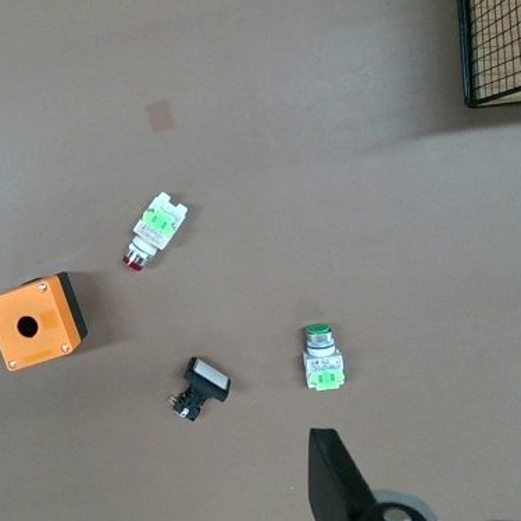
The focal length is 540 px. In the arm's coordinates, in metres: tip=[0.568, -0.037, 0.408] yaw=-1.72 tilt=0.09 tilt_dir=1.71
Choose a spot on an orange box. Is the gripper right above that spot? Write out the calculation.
Orange box: at (36, 320)
Going straight down, the gripper lands at: (210, 253)
Gap right in the image ≈ -0.171 m
Gap up in the image ≈ -0.056 m
Image right, in the arm's axes = (cos(yaw), sin(yaw)) = (cos(-1.72), sin(-1.72)) = (-0.149, -0.989)
Image up, in the arm's axes = (-sin(yaw), cos(yaw)) = (0.989, -0.149)
Move = gap right × image right + gap up × image up = -0.171 × (-0.149, -0.989) + (-0.056) × (0.989, -0.149) = (-0.030, 0.177) m
Target = tip + move = (0.568, -0.037) + (-0.030, 0.177) = (0.538, 0.140) m
Length of the move = √((-0.030)² + 0.177²) = 0.180 m
Lined up (within 0.02 m)? 0.180 ≥ 0.02, so no
